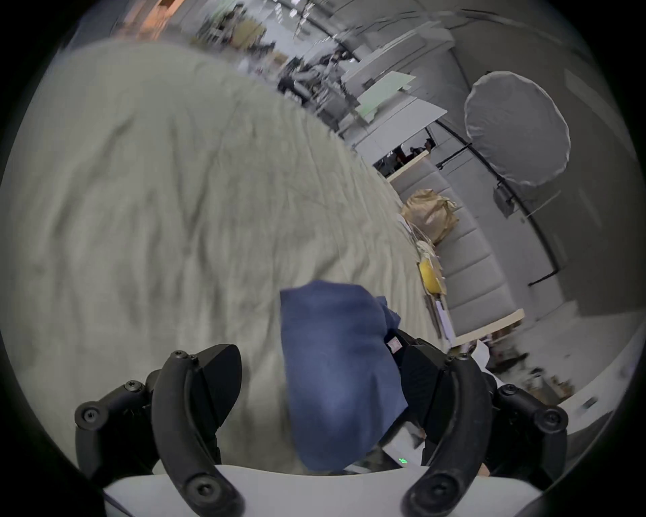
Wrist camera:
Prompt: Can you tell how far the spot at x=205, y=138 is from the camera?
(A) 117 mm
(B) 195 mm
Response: (B)

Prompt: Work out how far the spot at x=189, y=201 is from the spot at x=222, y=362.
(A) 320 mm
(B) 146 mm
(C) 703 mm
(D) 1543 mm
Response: (B)

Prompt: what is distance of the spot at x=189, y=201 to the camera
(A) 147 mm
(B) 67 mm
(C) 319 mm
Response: (A)

